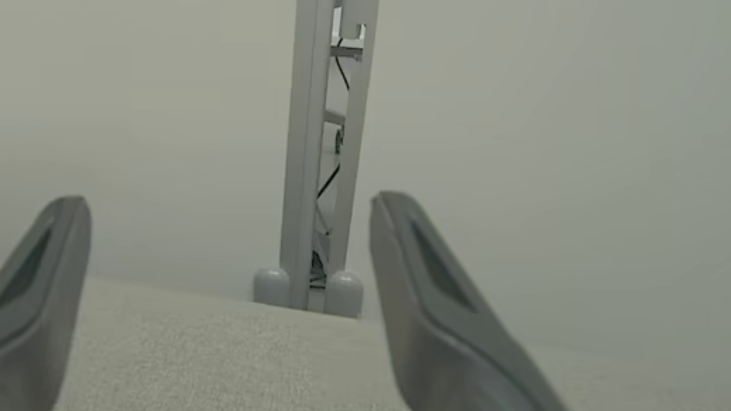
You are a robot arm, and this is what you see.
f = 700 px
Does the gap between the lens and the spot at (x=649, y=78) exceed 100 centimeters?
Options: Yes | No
No
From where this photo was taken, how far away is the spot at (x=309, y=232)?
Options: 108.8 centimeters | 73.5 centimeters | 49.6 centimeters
73.5 centimeters
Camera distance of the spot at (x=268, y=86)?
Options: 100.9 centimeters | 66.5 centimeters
66.5 centimeters
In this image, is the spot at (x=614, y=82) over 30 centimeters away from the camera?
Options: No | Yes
Yes
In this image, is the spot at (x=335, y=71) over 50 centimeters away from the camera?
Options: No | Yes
Yes
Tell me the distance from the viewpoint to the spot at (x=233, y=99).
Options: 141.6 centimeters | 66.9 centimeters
66.9 centimeters
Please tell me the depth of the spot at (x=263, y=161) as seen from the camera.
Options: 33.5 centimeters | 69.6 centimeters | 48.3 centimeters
69.6 centimeters
